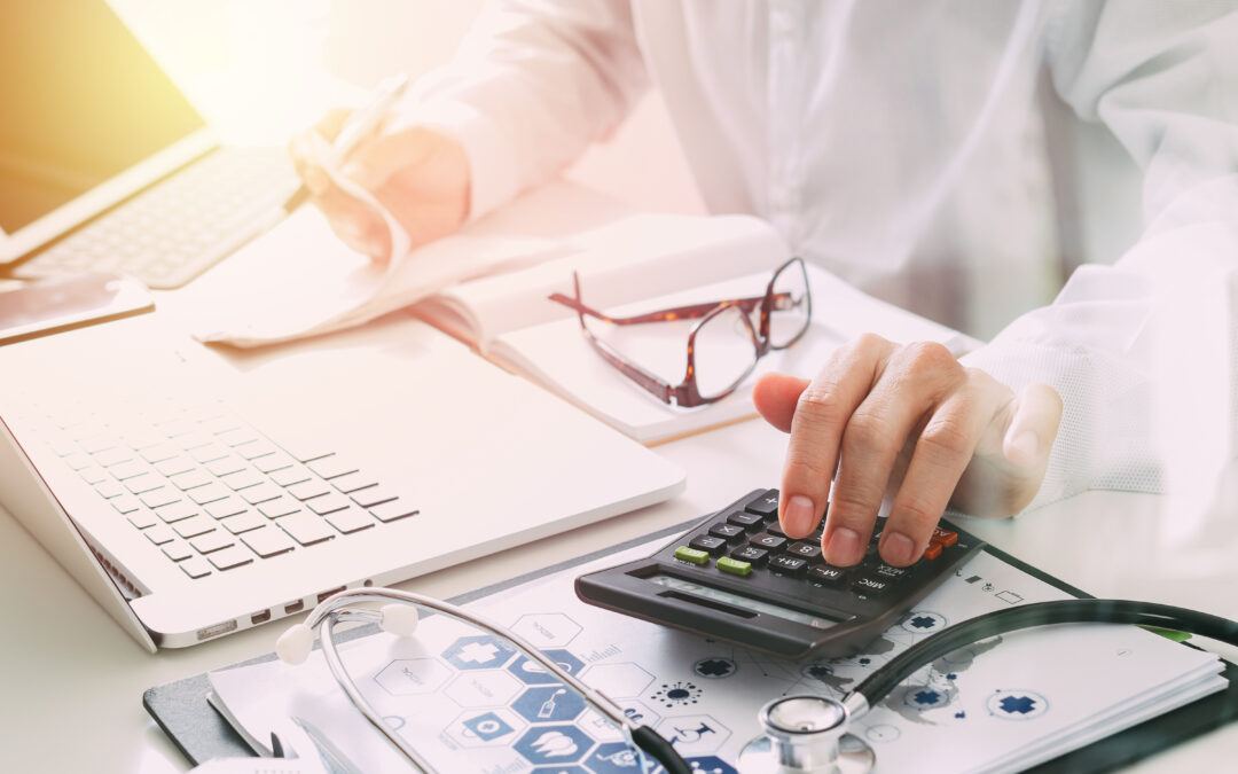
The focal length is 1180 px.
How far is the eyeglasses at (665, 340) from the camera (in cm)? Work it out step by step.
Opposite edges: (549, 300), (809, 281)
Real size ~ 15.4 cm
Apparent size = sqrt((809 - 549)**2 + (300 - 281)**2) = 261 px
Depth = focal length * real size / apparent size = 1180 * 15.4 / 261 = 69.6 cm
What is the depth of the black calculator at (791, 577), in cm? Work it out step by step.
Opposite edges: (576, 592), (977, 541)
Real size ~ 14.0 cm
Apparent size = sqrt((977 - 576)**2 + (592 - 541)**2) = 404 px
Depth = focal length * real size / apparent size = 1180 * 14.0 / 404 = 40.9 cm
